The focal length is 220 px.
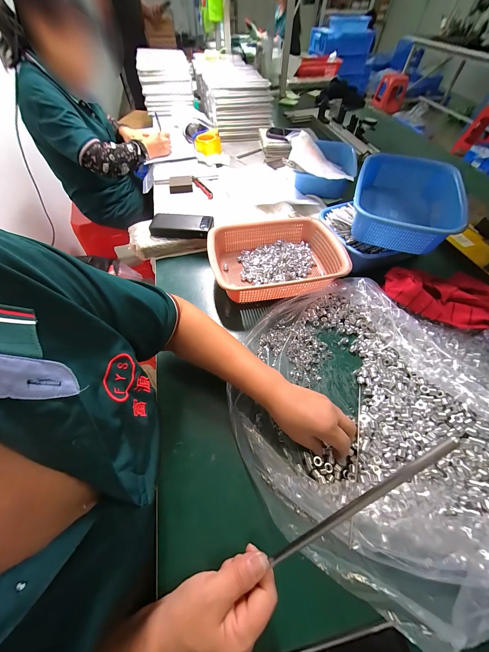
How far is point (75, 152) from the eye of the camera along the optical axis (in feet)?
2.361

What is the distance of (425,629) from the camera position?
21.8cm

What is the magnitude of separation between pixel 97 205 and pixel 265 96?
843 mm

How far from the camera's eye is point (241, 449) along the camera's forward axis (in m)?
0.333

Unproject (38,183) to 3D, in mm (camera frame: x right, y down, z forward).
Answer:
(-833, -576, 891)

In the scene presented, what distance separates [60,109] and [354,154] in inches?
38.41

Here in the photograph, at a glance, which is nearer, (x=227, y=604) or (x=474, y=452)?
(x=227, y=604)

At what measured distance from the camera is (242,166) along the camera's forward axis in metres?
0.840

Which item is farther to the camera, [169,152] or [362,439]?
[169,152]

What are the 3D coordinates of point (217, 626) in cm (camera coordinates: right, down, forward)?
(-2.4, 27.0, 19.7)

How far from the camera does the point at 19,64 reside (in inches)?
25.07

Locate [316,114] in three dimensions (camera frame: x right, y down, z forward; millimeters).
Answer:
(362, -1061, 1102)

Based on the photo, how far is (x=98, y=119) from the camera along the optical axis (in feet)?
2.611

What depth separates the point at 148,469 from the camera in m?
0.230

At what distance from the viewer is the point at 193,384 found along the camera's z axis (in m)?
0.413

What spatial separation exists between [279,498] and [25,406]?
31.6cm

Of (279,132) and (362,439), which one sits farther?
(279,132)

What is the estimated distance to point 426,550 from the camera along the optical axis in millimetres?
260

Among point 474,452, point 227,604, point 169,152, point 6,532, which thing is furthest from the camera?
point 169,152

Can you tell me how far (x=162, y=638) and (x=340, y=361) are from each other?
40.8cm

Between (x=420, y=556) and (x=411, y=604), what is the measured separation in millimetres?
45

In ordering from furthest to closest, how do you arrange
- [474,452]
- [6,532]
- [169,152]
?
[169,152] → [474,452] → [6,532]

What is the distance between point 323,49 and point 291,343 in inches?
108.80
